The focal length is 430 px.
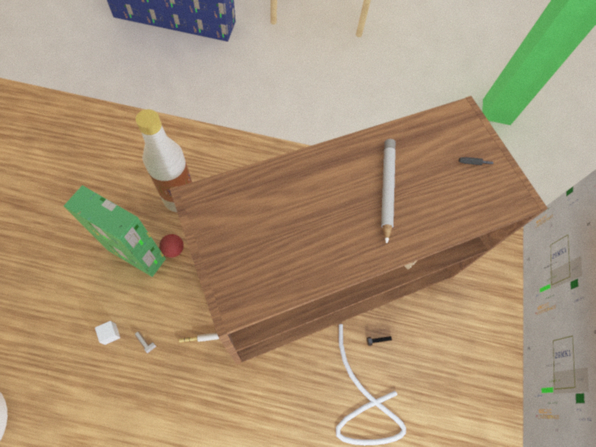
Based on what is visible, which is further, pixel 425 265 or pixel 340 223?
pixel 425 265

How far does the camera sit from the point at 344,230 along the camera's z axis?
1.560 ft

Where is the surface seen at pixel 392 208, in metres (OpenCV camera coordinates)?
(0.105, -0.017, 0.478)

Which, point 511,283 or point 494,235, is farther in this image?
point 511,283

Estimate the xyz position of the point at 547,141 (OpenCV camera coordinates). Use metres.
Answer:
(1.005, -0.331, 1.736)

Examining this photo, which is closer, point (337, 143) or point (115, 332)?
point (337, 143)

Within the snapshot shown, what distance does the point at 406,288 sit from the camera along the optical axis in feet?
2.411

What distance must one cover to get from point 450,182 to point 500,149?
0.281 ft

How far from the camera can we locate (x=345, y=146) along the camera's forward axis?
520 millimetres

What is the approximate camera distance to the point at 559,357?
0.734m

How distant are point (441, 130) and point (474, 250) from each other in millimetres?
193

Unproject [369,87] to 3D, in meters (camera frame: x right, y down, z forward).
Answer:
(0.298, -0.563, 1.788)

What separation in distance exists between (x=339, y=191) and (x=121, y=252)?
0.366 metres

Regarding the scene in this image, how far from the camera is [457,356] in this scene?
704 millimetres

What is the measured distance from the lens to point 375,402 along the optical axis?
66.1cm

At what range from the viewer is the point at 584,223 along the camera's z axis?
2.457 feet

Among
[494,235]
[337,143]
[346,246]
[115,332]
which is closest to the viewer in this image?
[346,246]

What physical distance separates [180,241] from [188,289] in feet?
0.264

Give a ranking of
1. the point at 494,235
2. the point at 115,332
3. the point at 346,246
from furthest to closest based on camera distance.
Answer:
the point at 115,332 → the point at 494,235 → the point at 346,246

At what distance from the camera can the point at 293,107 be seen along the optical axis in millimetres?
1722

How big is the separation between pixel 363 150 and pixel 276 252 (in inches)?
6.57

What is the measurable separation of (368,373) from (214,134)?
521mm

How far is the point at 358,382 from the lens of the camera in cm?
67.2
